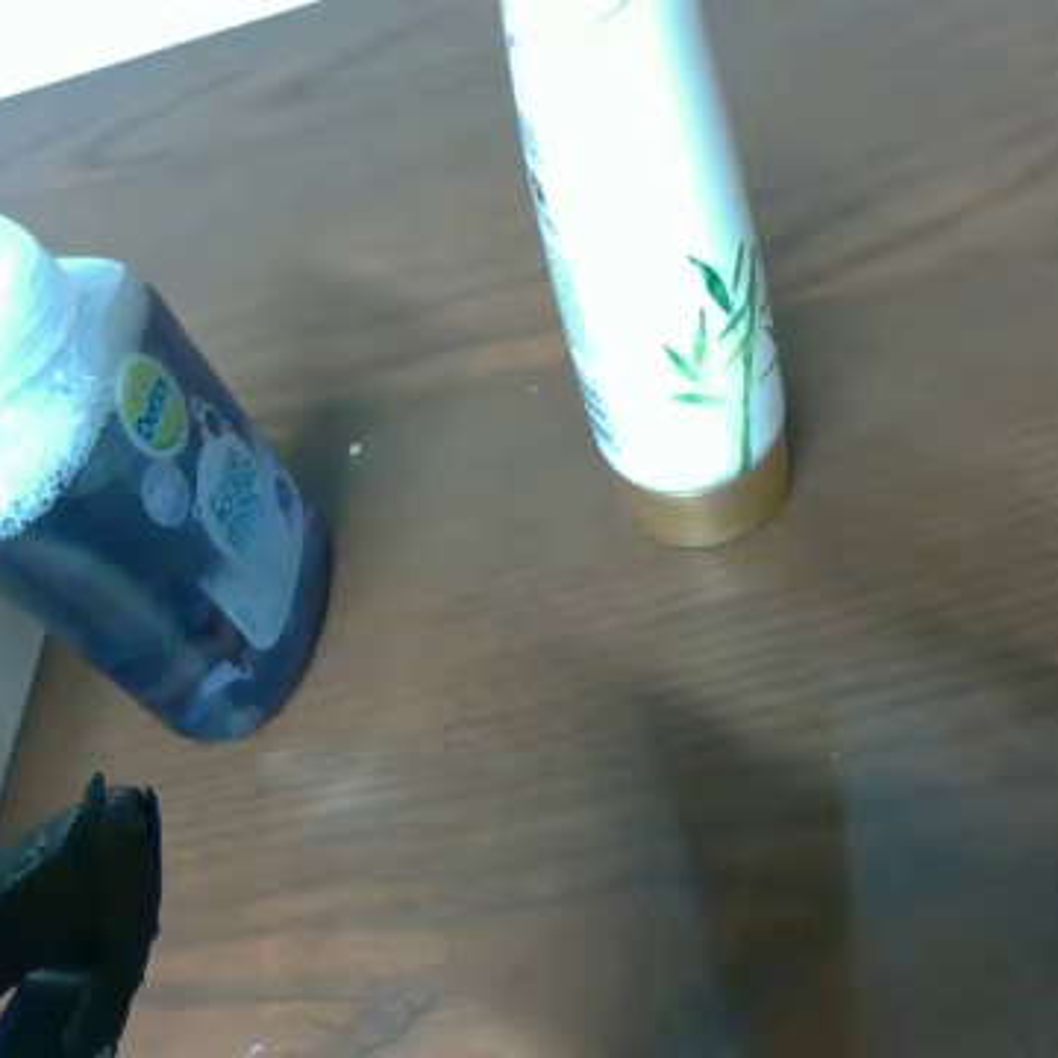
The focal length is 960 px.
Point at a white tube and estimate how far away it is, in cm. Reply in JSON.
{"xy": [648, 265], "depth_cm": 18.3}
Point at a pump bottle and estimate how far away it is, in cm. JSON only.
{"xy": [104, 501], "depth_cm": 19.3}
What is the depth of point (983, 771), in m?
0.20
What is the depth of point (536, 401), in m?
0.30
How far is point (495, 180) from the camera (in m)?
0.38
